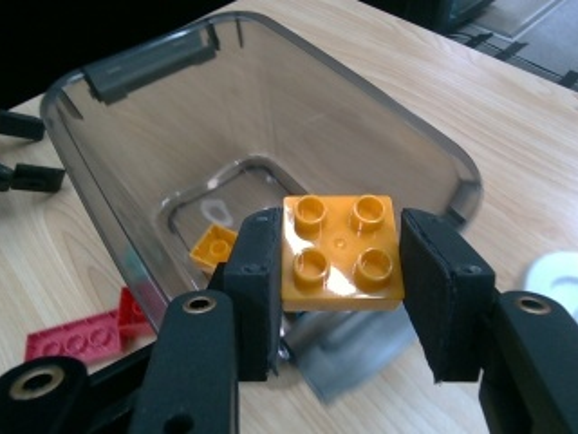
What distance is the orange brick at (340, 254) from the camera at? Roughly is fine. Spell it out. One hundred four millimetres
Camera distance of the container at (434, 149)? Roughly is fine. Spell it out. Two hundred one millimetres
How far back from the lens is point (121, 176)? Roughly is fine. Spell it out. Three hundred eight millimetres
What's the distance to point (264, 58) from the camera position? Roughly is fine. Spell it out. Three hundred three millimetres
